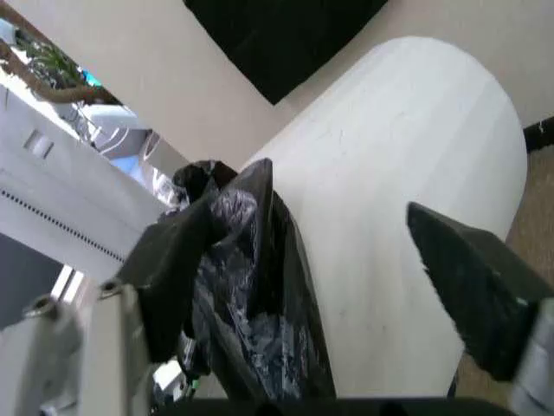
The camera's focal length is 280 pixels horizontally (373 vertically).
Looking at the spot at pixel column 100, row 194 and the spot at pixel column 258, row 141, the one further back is the spot at pixel column 100, row 194.
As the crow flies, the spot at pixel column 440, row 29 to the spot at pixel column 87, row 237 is 136.0 cm.
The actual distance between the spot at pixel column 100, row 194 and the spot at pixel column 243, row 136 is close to 87.4 cm.
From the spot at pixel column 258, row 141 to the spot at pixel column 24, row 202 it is 103.9 cm.
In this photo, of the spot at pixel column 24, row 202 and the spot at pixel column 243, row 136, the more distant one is the spot at pixel column 24, row 202.
